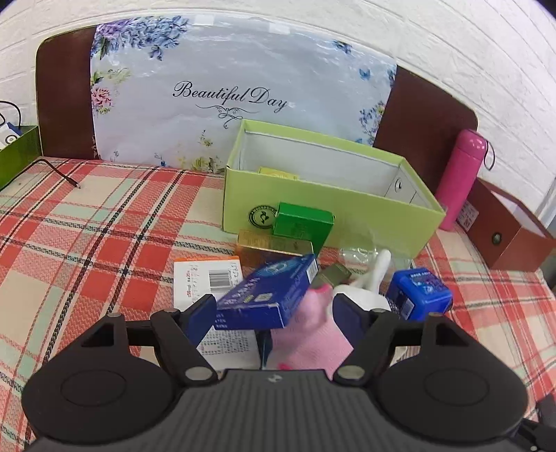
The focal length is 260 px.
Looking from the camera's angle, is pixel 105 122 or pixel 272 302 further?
pixel 105 122

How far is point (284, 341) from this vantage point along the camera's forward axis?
0.580ft

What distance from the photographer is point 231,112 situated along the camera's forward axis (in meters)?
0.357

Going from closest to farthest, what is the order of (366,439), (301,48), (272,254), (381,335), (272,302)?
(366,439), (381,335), (272,302), (272,254), (301,48)

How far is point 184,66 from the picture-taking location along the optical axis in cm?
30.2

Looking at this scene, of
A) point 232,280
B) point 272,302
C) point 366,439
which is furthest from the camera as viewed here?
point 232,280

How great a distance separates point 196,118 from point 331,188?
24.5cm

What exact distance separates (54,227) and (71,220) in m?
0.028

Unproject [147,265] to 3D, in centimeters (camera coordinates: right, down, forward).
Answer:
(-13.2, 3.2, 24.7)

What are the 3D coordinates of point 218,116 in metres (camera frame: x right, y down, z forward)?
(-0.085, -0.182, 0.361)

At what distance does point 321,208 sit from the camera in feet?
0.907

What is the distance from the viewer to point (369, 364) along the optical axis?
63 millimetres

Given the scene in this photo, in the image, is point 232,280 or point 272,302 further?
point 232,280

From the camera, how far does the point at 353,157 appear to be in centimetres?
39.5

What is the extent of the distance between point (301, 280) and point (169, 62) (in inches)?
13.83

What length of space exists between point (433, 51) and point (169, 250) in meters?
0.504

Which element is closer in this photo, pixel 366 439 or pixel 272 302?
pixel 366 439

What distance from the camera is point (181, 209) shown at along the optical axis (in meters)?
0.320

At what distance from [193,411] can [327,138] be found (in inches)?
15.53

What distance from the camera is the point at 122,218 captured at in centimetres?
28.6

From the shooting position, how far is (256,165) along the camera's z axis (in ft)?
1.340

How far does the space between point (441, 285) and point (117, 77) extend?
0.526 m

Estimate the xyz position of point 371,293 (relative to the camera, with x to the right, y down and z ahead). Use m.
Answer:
(0.087, 0.052, 0.215)
